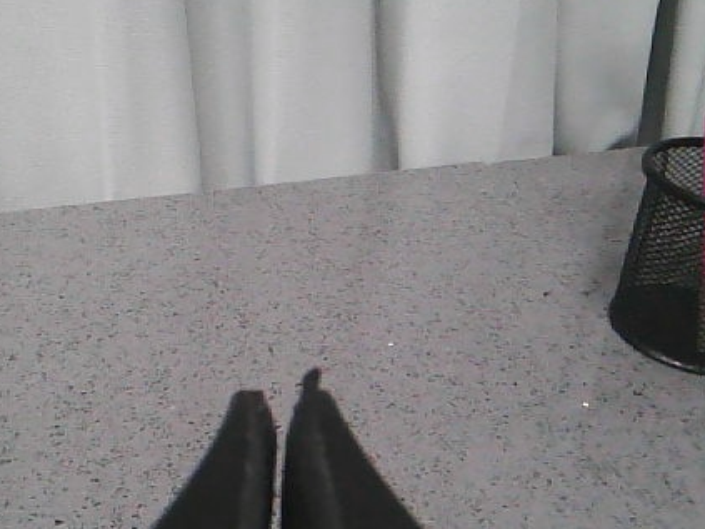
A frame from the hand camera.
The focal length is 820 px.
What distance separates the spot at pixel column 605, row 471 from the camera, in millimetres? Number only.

381

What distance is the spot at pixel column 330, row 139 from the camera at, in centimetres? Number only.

59.6

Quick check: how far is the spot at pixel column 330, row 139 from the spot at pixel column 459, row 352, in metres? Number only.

0.218

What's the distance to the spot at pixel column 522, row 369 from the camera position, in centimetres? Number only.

43.5

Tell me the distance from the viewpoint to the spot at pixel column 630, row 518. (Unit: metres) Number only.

0.360

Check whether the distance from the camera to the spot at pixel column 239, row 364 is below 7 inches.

no

